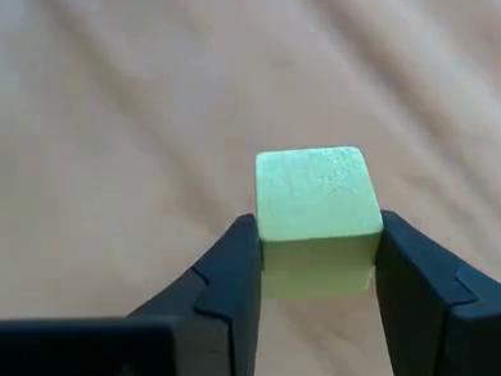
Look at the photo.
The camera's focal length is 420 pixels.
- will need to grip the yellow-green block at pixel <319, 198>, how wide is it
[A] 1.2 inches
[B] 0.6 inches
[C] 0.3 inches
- [A]
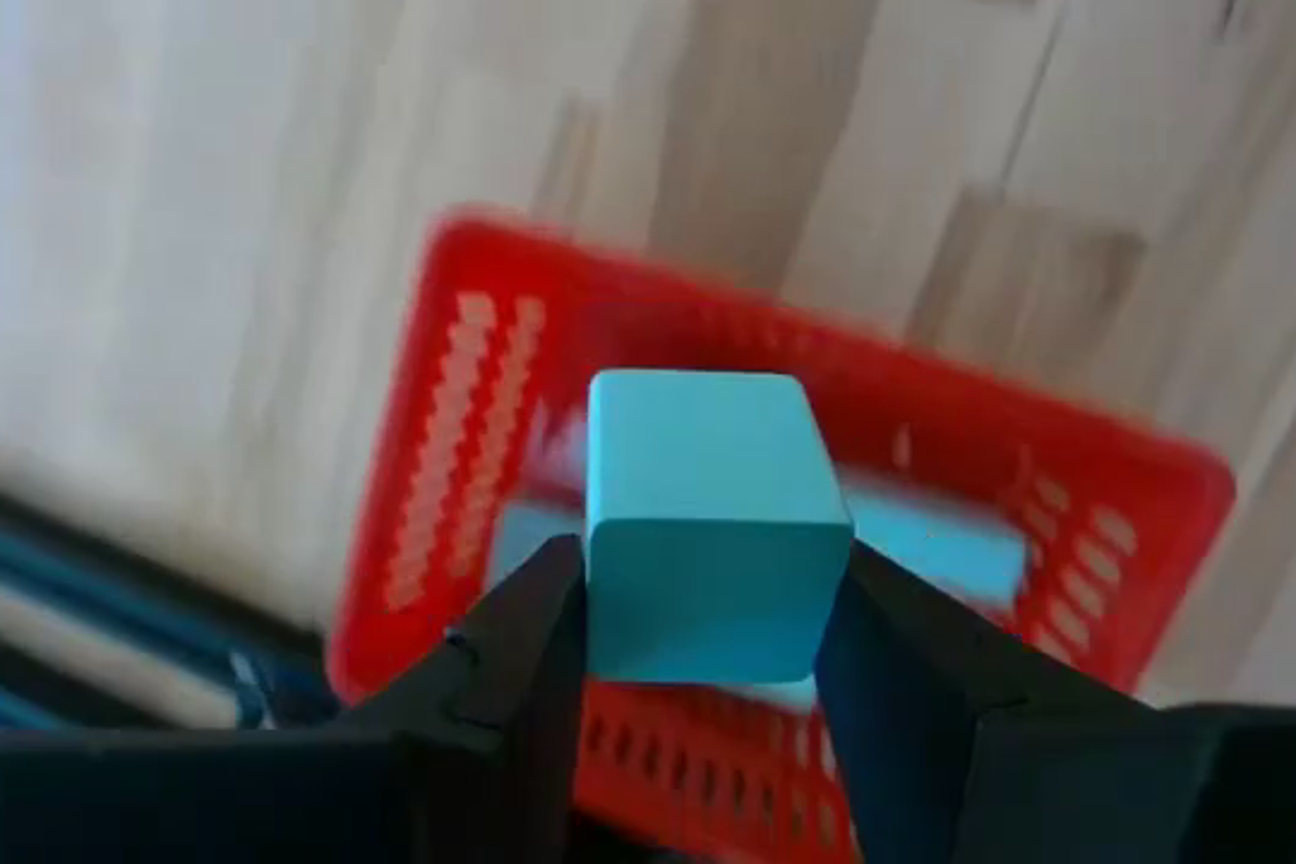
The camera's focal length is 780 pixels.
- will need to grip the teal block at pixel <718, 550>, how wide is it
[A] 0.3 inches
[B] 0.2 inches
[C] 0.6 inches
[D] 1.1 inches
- [D]
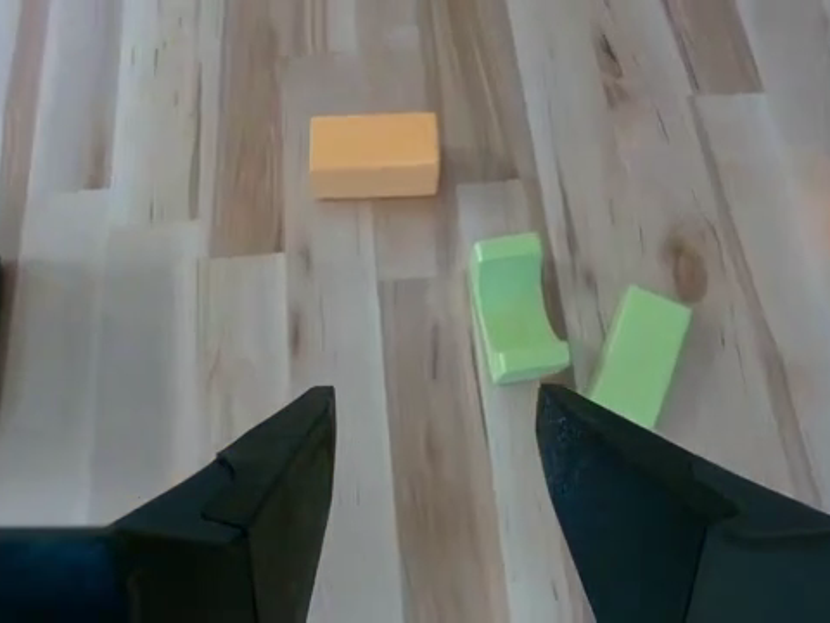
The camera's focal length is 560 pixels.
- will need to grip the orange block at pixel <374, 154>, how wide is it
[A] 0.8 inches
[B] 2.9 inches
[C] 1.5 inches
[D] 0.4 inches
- [C]
